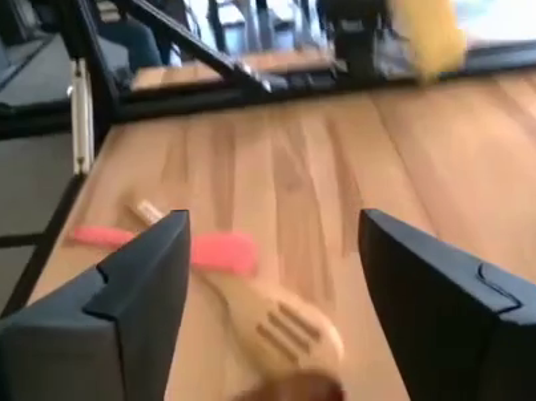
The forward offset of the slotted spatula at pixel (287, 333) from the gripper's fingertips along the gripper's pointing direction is 158 mm.
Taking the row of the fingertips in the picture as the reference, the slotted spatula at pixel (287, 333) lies below it.
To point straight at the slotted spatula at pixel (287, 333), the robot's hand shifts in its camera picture down.
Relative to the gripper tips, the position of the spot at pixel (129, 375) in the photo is lower.
